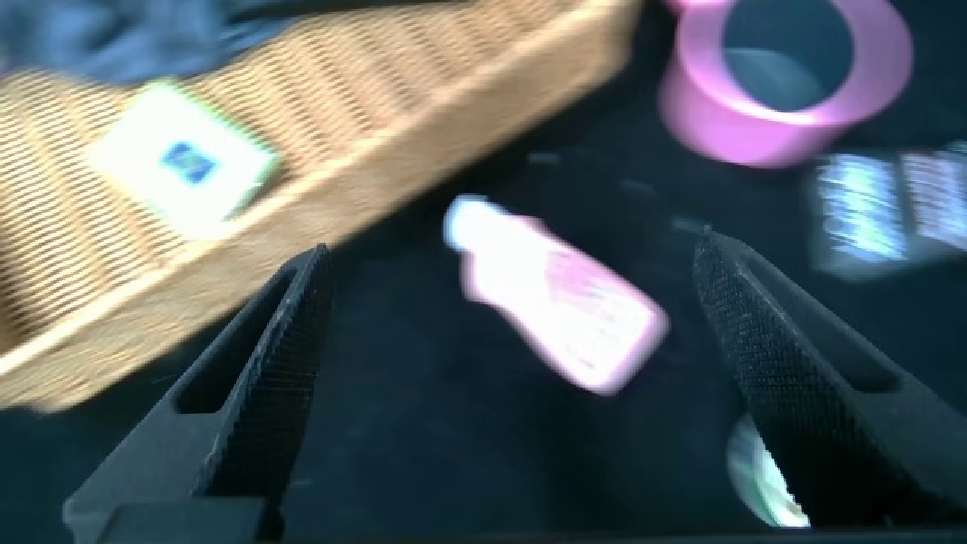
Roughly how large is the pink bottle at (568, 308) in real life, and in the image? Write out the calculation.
True span ≈ 13.0 cm
Endpoints: (447, 215), (641, 364)
Span in pixels = √((641 - 447)² + (364 - 215)²) = 245 px
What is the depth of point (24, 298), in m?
0.28
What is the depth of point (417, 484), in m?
0.25
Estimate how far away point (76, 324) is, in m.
0.21
